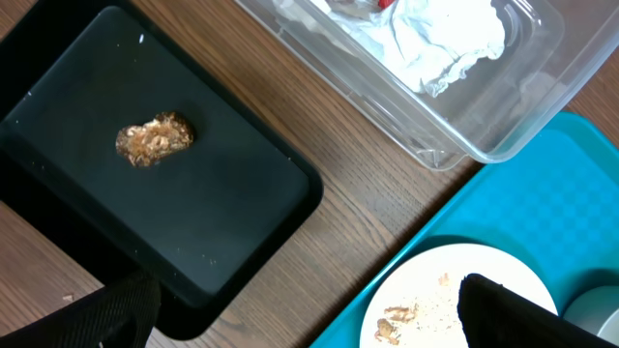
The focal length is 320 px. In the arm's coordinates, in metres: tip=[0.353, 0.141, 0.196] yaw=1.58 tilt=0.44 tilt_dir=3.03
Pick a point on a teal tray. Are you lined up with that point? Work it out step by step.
Teal tray: at (534, 208)
Where the gripper would land: (296, 206)
Gap right in the picture: about 0.236 m
Gap up in the picture: about 0.000 m
Picture right, in the arm's axes = (cos(yaw), sin(yaw)) = (cos(1.58), sin(1.58)) = (-0.009, 1.000)
Picture up, in the arm's axes = (-sin(yaw), cos(yaw)) = (-1.000, -0.009)
Move = gap right * picture right + gap up * picture up = 0.236 * (-0.009, 1.000) + 0.000 * (-1.000, -0.009) = (-0.002, 0.236) m
New position = tip + move = (0.353, 0.141) + (-0.002, 0.236) = (0.351, 0.377) m
Length of the move = sqrt((-0.002)^2 + 0.236^2) = 0.236 m
Lined up (within 0.02 m)? 0.236 >= 0.02, so no
